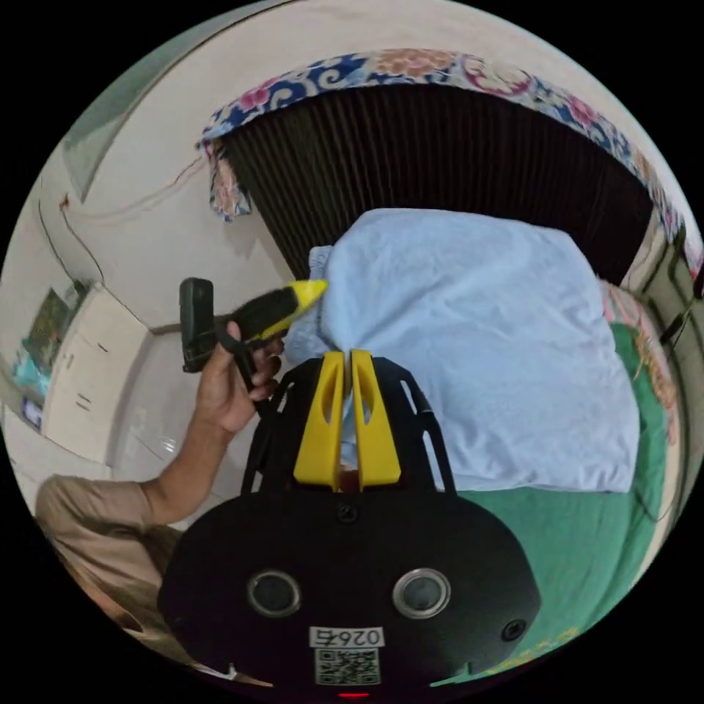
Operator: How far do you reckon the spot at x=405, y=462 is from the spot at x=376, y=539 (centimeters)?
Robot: 2.9
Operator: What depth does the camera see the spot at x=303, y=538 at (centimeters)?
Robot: 3.8
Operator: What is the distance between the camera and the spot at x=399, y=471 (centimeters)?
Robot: 6.0
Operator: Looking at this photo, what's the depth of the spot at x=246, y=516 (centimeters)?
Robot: 4.1
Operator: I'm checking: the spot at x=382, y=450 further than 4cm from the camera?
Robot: yes
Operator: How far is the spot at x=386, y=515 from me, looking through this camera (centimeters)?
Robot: 4.3
